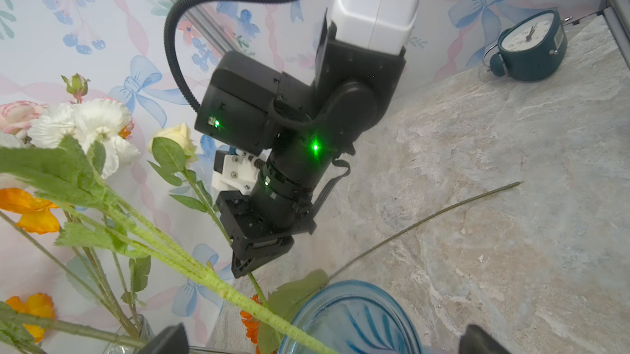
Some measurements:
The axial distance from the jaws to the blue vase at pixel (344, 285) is 3 in.
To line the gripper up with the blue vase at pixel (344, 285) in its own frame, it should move 1 in right and 2 in down.
